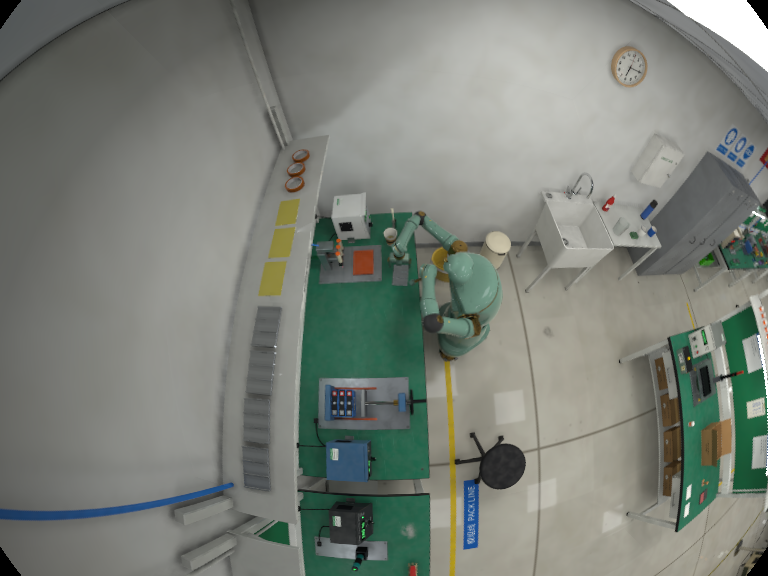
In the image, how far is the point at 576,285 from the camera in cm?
254.4

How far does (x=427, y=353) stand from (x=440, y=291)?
0.61 metres

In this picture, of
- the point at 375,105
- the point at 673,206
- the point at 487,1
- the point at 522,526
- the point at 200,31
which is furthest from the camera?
the point at 673,206

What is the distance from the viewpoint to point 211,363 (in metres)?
0.80

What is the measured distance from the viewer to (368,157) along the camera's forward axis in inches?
70.98

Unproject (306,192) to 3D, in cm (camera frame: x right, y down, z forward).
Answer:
(-35.7, -44.0, 120.2)

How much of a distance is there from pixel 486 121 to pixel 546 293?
1.83 meters

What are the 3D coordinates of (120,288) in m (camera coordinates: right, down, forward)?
(-0.618, 0.001, 0.448)

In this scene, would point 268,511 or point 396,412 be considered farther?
point 396,412

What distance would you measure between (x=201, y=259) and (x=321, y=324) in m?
1.00

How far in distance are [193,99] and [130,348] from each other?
2.609 feet

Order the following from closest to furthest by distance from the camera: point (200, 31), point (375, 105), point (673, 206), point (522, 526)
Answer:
point (200, 31) < point (375, 105) < point (522, 526) < point (673, 206)

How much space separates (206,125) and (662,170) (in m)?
3.11

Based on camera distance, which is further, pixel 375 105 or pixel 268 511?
pixel 375 105

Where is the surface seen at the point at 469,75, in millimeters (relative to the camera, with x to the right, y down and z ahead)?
(486, -1208, 1214)

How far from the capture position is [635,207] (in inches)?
79.67

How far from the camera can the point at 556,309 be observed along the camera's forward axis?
8.042 feet

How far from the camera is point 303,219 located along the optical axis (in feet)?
3.71

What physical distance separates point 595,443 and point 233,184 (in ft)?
11.01

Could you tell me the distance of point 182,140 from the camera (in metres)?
0.63

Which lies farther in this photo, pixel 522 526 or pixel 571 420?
pixel 571 420

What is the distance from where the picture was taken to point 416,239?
2720 millimetres

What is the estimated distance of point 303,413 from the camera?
4.823ft
